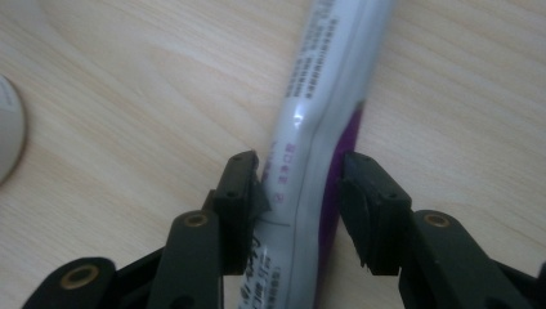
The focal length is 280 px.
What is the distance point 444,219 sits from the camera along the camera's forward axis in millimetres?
65

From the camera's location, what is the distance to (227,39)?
5.03 inches

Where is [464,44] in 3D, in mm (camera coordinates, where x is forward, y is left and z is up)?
(122, -84, 48)

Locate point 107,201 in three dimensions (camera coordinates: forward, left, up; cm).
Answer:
(12.8, 7.6, -2.2)

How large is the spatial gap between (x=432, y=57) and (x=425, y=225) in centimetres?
9.1

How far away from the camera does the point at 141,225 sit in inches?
4.99

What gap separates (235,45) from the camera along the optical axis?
0.127 metres

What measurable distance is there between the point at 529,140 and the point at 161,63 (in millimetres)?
165

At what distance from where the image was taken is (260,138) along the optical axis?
4.91 inches

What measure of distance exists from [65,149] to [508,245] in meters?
0.201

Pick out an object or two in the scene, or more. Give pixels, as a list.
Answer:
- tube (322, 129)

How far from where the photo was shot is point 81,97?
0.430ft

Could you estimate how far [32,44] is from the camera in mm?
133

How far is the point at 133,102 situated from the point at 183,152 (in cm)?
3.4

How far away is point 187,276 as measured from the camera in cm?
5.1
